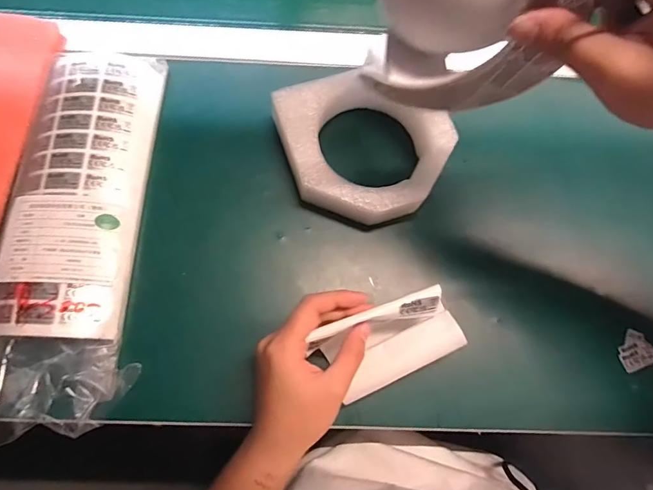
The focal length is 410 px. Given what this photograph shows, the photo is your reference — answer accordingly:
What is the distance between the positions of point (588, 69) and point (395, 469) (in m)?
0.34

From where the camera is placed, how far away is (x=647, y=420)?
34.9 centimetres

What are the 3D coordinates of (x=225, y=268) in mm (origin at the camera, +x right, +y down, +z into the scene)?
(-118, 27, 462)

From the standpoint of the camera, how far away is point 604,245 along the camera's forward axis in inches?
16.21

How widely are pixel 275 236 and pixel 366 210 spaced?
164mm

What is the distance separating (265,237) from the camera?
1.577 ft

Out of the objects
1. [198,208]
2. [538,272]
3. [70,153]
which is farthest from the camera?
[198,208]

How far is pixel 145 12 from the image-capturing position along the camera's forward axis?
42.6 cm

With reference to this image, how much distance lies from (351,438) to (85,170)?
14.16 inches

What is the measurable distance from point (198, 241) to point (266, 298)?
0.10 m

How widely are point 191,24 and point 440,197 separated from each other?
319mm

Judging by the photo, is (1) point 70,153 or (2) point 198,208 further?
(2) point 198,208

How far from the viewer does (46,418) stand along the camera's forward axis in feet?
0.94

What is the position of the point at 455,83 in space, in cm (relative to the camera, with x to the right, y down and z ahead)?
(8.0, -10.1, 26.1)

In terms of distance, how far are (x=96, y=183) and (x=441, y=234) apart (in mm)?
346

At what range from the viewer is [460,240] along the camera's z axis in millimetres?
444

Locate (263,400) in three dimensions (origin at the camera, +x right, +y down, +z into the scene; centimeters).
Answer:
(-4.6, 11.1, 28.5)

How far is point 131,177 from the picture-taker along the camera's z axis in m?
0.36

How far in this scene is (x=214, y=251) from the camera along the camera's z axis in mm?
456

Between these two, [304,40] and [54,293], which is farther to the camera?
[304,40]

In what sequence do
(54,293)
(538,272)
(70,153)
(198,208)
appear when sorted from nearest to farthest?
1. (54,293)
2. (70,153)
3. (538,272)
4. (198,208)

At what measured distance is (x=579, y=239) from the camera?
16.74 inches

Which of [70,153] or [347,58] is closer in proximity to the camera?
[70,153]
